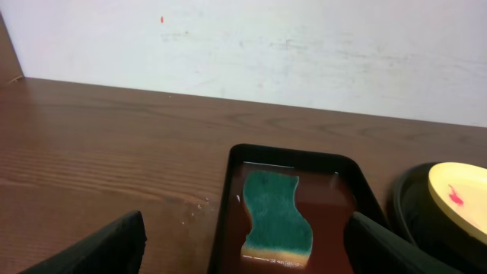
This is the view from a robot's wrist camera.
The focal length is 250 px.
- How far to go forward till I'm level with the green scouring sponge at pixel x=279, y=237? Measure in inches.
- 4.4 inches
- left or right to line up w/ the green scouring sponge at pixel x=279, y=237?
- Right
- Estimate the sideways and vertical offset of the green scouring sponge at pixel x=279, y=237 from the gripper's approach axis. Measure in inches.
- 1.4 inches right and 5.1 inches down
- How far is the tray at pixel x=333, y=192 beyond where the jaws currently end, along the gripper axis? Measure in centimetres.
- 21.5 centimetres
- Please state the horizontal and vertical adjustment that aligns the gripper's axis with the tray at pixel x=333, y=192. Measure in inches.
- 5.0 inches right and 6.2 inches down
